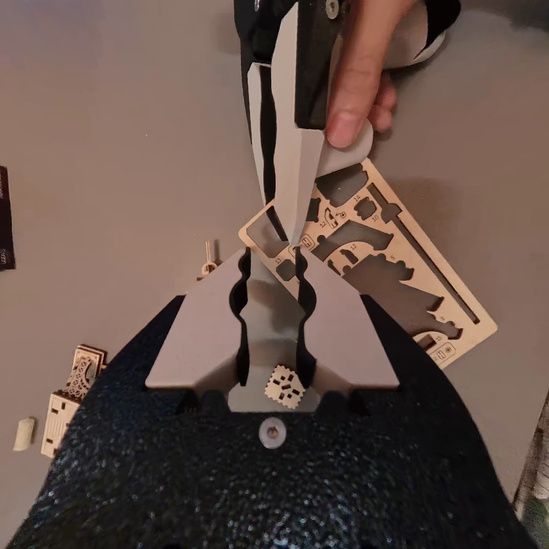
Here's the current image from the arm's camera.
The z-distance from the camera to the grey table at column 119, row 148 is 19 cm.
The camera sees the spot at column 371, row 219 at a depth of 15 cm.
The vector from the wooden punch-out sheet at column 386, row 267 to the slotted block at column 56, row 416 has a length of 26 cm.
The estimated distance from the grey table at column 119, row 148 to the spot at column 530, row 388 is 35 cm.
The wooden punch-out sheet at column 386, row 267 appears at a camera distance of 17 cm.
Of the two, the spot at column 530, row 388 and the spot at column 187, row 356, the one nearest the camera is the spot at column 187, row 356.
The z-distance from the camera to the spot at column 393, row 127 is 16 cm.
